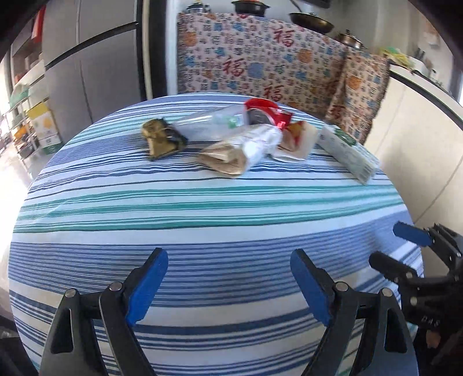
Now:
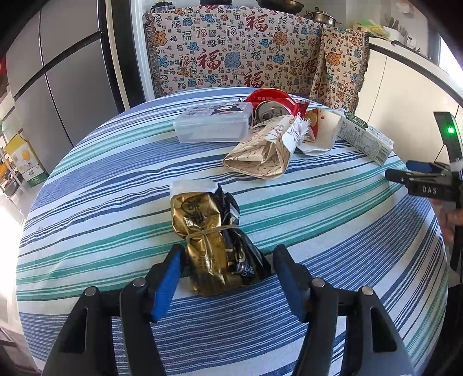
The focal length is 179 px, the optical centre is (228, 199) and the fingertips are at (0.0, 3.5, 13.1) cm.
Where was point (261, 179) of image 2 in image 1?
[225, 174]
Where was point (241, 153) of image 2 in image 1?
[212, 150]
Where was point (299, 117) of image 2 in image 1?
[277, 128]
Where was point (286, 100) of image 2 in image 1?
[270, 110]
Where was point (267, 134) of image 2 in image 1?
[234, 139]
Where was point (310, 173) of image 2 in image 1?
[276, 175]
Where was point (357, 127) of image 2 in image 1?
[343, 144]
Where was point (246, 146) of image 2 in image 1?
[219, 145]
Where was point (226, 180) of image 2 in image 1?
[196, 167]
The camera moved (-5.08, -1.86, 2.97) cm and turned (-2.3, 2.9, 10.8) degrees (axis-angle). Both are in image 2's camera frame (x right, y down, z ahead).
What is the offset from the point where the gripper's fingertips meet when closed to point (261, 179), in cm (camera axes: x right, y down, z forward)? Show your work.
In image 1: (225, 174)
Lens distortion: small
Without the rotation = (225, 174) rotated by (2.3, -2.9, -10.8) degrees = (211, 168)
Disparity in x = 211 - 261 = -50 px
Pixels from centre = 211 - 228 = -17 px
Depth = (focal length × move right - pixels from centre × move ahead) / disparity = (179 × (-5.08) - (-17) × 2.97) / (-50) = (-909.32 - (-50.49)) / (-50) = -858.83 / (-50) = 17.2 cm
Right of the camera ≈ 3.3 cm
Down from the camera ≈ -2.0 cm
Offset = (right, down, depth) - fingertips = (3.3, -2.0, 17.2) - (0.0, 3.5, 13.1) = (3.3, -5.5, 4.1) cm
Between the fingers? no
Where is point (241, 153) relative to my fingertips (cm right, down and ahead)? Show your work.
In image 1: (212, 150)
Lens distortion: small
Without the rotation = (212, 150) rotated by (2.3, -2.9, -10.8) degrees = (193, 147)
Disparity in x = 193 - 241 = -48 px
Pixels from centre = 193 - 228 = -35 px
Depth = (focal length × move right - pixels from centre × move ahead) / disparity = (179 × (-5.08) - (-35) × 2.97) / (-48) = (-909.32 - (-103.95)) / (-48) = -805.37 / (-48) = 16.8 cm
Right of the camera ≈ 1.2 cm
Down from the camera ≈ -4.5 cm
Offset = (right, down, depth) - fingertips = (1.2, -4.5, 16.8) - (0.0, 3.5, 13.1) = (1.2, -8.0, 3.7) cm
Between the fingers? no
